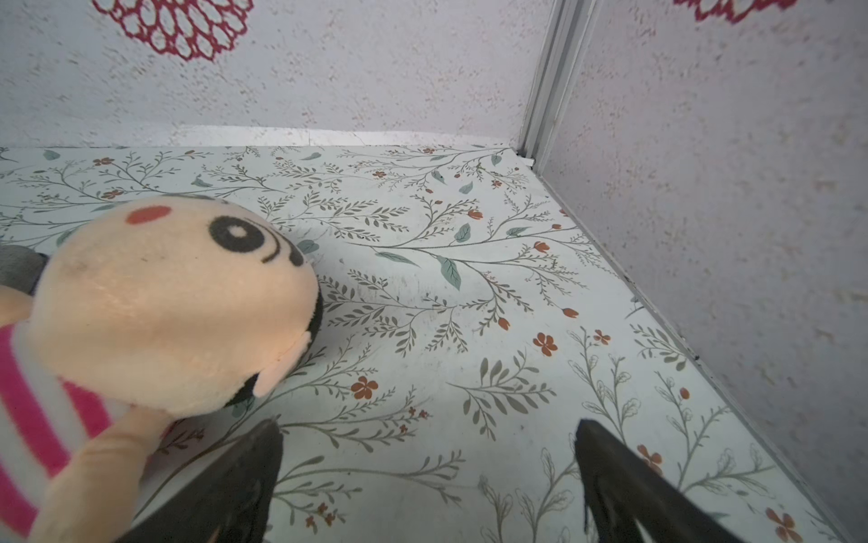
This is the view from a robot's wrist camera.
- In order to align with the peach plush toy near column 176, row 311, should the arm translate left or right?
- Left
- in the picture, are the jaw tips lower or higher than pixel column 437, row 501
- Higher
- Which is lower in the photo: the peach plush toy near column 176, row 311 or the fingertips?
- The fingertips
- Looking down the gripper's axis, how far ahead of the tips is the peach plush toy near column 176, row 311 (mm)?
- 36mm
